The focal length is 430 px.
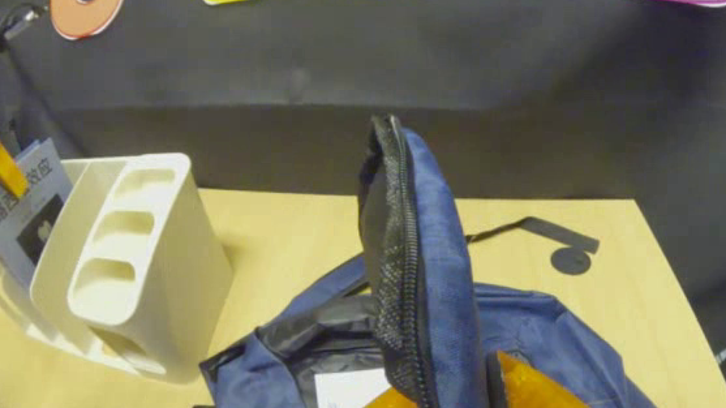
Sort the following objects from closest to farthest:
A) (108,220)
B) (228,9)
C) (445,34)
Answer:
(108,220), (445,34), (228,9)

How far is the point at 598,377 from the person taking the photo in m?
0.308

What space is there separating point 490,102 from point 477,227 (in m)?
0.206

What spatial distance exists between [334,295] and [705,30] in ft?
2.016

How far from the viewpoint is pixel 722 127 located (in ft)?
1.484

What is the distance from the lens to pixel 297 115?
63.6 cm

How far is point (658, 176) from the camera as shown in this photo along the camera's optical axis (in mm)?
544

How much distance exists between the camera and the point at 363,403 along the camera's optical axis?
350 millimetres

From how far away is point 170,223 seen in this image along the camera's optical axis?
0.419 m

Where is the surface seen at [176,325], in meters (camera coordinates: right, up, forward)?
(-0.203, -0.138, 0.403)

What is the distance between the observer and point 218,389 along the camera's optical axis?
1.243ft

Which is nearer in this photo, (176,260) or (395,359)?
(395,359)

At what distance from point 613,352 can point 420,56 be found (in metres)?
0.461

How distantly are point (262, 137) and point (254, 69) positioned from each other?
12.6 cm

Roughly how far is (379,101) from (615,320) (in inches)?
17.63

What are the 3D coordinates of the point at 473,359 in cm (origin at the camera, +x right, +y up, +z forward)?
(2.7, -4.5, 10.1)

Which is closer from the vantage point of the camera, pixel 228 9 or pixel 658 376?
pixel 658 376

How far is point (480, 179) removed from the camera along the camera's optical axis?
640mm

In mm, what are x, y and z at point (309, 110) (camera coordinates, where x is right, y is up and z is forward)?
(-84, 157, 625)

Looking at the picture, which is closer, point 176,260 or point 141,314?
point 141,314

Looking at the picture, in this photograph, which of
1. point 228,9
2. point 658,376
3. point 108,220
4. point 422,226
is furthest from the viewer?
point 228,9

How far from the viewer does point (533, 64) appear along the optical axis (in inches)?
19.42

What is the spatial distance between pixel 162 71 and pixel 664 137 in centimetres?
82.2
